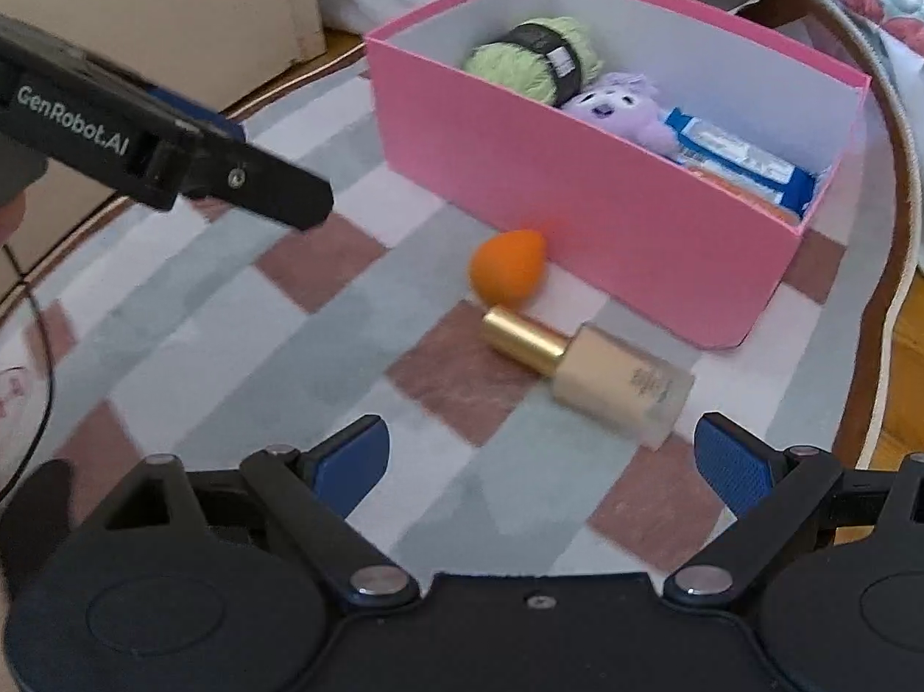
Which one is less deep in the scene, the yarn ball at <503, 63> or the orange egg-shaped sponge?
The orange egg-shaped sponge
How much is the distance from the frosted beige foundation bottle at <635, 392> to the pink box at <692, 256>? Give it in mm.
71 mm
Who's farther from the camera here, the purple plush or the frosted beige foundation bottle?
The purple plush
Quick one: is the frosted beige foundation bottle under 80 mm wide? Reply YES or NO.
YES
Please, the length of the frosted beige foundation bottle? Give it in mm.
108 mm
